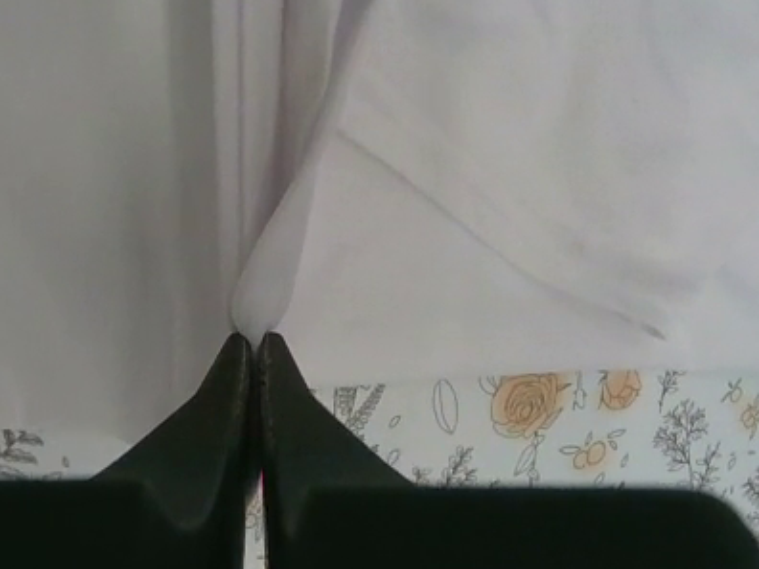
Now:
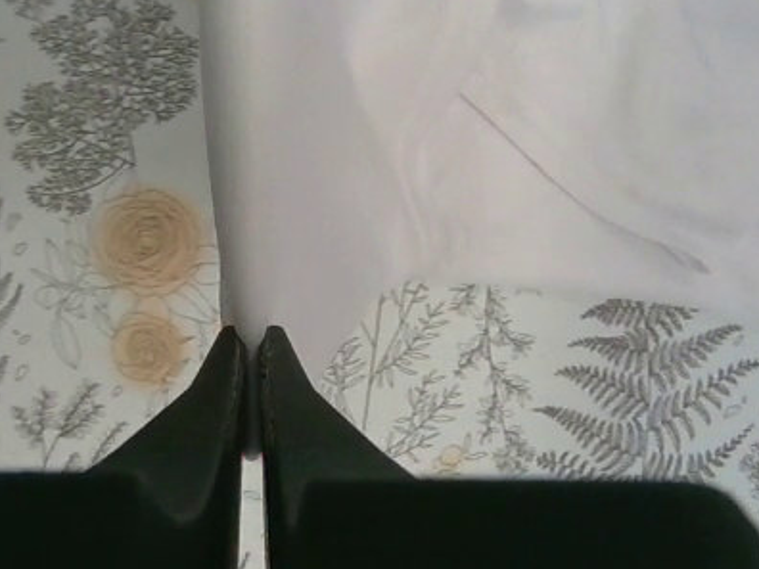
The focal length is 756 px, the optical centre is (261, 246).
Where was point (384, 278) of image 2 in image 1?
out of view
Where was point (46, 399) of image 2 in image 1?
out of view
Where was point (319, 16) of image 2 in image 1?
out of view
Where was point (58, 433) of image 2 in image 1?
out of view
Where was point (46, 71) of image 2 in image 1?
out of view
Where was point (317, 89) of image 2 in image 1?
out of view
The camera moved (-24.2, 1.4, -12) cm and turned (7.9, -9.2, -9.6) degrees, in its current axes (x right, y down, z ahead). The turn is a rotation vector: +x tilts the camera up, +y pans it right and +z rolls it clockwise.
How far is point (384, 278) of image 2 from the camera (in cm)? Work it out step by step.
Same point in image 1: out of view, so can't triangulate
Depth ≈ 29.2 cm
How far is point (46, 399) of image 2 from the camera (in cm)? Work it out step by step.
Same point in image 1: out of view, so can't triangulate
Depth ≈ 28.8 cm
